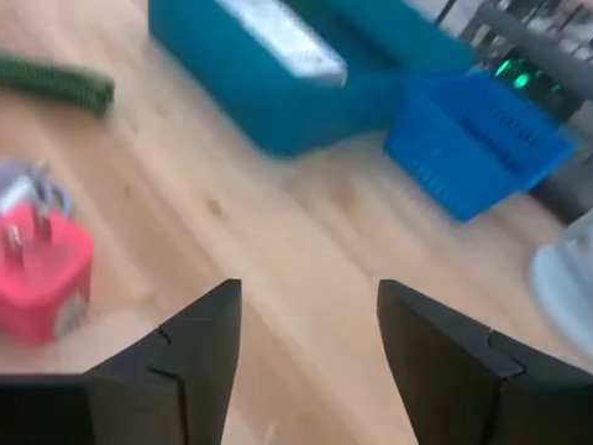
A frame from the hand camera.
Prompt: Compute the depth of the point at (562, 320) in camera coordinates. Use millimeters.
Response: 282 mm.

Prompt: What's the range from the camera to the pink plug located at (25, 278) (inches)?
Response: 5.0 in.

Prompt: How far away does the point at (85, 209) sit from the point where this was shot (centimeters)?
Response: 19.6 cm.

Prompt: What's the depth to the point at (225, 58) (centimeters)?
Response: 25.9 cm.

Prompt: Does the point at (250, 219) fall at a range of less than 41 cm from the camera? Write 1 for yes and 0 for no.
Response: 1

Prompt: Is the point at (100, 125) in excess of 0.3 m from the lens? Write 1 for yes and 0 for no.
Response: 0

